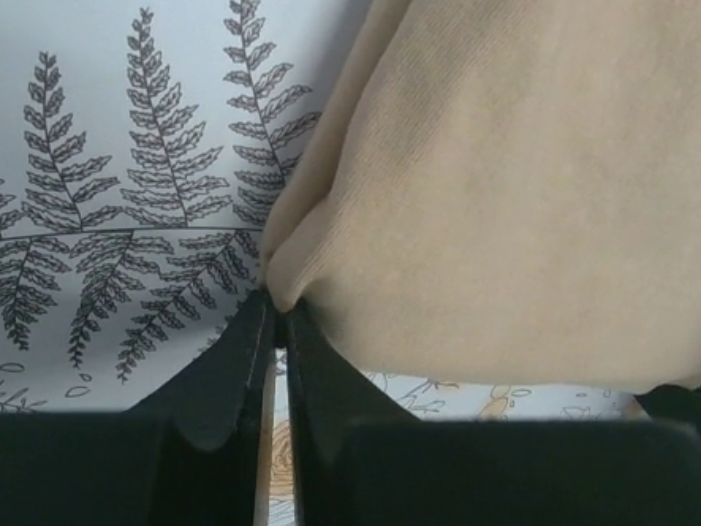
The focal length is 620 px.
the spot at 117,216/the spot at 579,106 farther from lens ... the spot at 579,106
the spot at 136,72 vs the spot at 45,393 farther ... the spot at 45,393
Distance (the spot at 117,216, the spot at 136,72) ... 2.9 cm
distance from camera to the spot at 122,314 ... 13.1 cm
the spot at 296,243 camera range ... 12.9 cm
